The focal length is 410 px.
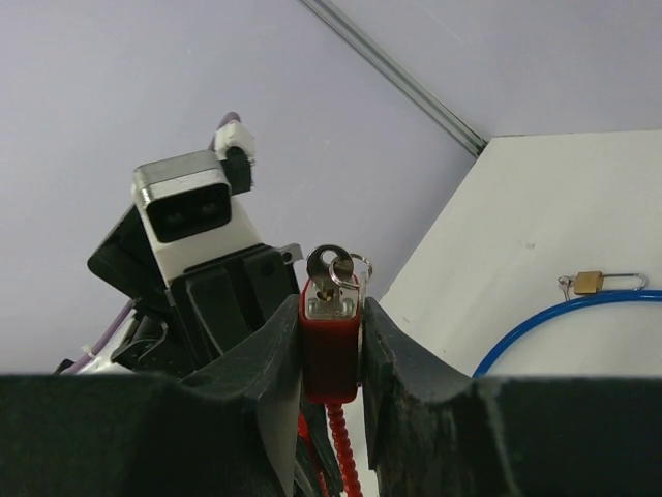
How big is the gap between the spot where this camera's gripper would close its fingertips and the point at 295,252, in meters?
0.099

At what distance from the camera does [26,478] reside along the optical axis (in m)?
0.029

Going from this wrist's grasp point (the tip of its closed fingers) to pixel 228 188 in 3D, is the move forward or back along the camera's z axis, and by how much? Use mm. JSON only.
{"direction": "forward", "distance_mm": 54}

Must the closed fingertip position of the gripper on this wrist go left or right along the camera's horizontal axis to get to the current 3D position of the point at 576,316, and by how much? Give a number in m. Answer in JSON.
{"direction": "right", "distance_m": 0.291}

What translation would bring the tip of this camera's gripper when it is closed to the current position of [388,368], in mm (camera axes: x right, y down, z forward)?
(12, 5, -68)

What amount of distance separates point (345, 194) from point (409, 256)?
21.5 centimetres

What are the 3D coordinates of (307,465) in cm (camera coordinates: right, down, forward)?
(-1.2, 9.6, 18.2)

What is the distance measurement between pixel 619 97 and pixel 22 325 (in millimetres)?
1058

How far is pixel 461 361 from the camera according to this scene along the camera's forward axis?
59.3cm

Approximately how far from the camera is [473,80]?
27.36 inches

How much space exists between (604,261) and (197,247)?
1.599 ft

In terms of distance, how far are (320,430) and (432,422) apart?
0.508 feet

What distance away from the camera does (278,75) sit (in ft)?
2.566

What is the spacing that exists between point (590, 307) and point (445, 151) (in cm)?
52.9

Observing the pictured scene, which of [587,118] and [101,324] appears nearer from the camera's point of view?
[587,118]

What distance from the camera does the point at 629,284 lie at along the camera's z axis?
0.450 meters

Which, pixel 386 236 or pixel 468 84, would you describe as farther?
pixel 386 236

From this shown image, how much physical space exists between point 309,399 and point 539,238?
1.868 feet

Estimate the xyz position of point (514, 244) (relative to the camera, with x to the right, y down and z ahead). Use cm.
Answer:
(28.2, -1.3, 63.3)

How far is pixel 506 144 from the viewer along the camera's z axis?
80.1cm

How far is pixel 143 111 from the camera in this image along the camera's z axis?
2.416 feet

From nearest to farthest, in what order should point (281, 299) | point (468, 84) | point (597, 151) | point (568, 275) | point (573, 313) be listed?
point (281, 299), point (573, 313), point (568, 275), point (597, 151), point (468, 84)

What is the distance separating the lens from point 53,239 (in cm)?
74.8

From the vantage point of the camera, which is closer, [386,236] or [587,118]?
[587,118]

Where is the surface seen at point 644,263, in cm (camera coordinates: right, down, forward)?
(34.9, 1.1, 45.0)

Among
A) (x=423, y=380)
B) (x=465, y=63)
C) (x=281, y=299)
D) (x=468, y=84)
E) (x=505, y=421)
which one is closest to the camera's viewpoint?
(x=505, y=421)

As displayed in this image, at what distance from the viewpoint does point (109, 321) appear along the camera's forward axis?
0.811 metres
